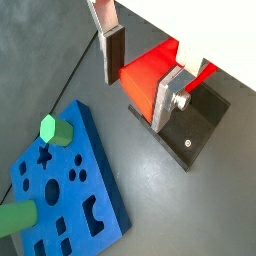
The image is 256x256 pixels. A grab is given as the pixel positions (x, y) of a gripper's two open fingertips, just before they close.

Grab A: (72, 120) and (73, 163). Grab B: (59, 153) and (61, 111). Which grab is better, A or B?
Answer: B

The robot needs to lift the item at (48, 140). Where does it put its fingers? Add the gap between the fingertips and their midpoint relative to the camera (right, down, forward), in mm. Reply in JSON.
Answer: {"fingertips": [[56, 151], [63, 112]], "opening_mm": 62, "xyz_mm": [-134, 5, 320]}

